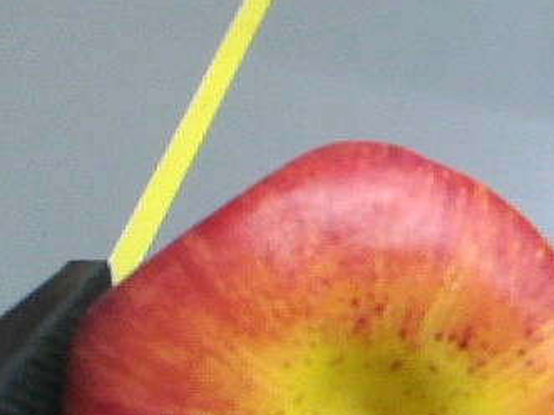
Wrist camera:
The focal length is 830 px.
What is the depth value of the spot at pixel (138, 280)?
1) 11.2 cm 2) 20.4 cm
1
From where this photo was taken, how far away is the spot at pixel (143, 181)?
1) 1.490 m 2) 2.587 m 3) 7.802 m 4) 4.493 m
1
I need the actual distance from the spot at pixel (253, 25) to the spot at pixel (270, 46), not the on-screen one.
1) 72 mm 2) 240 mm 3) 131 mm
1
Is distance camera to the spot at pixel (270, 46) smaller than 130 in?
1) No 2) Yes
2
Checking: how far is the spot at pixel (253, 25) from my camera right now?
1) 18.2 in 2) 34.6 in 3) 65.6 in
3
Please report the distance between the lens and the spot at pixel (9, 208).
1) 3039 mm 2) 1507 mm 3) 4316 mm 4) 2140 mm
2
